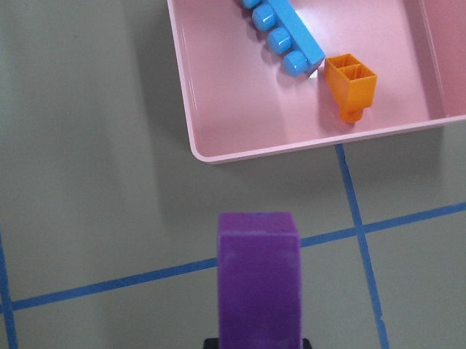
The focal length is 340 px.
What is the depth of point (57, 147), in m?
0.38
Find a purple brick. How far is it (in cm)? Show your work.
Position in the image: (259, 261)
Edges: (218, 281), (300, 280)
Span in the image = sqrt((300 - 218)^2 + (281 - 280)^2) = 82 px
Real span: about 3.1 cm
Distance from the camera = focal length * real span / span in the image = 340 * 3.1 / 82 = 12.9 cm
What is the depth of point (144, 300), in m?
0.37
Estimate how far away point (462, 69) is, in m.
0.38
